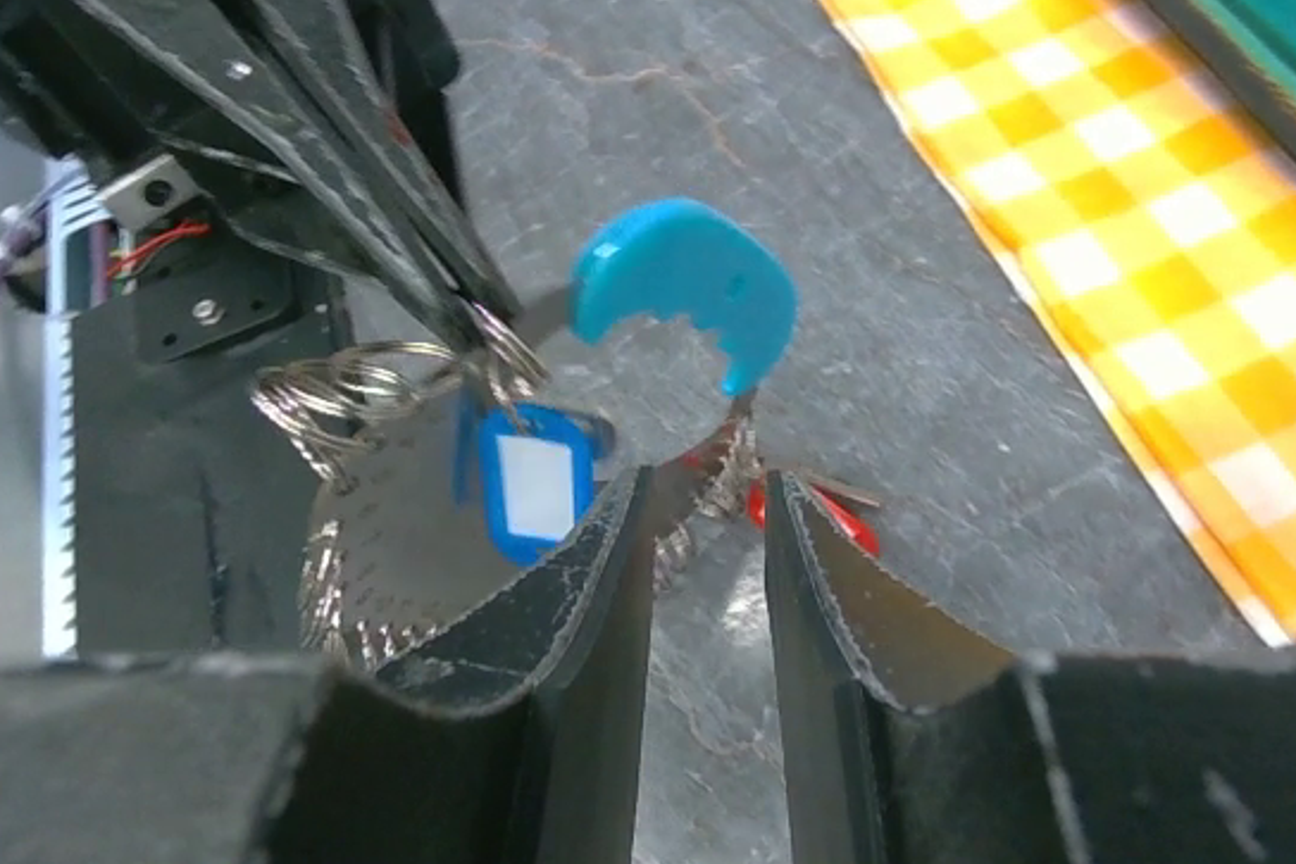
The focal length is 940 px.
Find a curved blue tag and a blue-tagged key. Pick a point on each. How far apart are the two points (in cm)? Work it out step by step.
Curved blue tag: pixel (665, 260), depth ≈ 15.9 cm
Blue-tagged key: pixel (532, 467), depth ≈ 17.2 cm
Offset across the image ≈ 4.5 cm
Depth offset = 17.2 − 15.9 = 1.3 cm
Distance = √(offset across the image² + depth offset²) = √(4.5² + 1.3²) = 4.7 cm
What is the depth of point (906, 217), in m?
0.383
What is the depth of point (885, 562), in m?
0.314
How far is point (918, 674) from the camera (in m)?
0.074
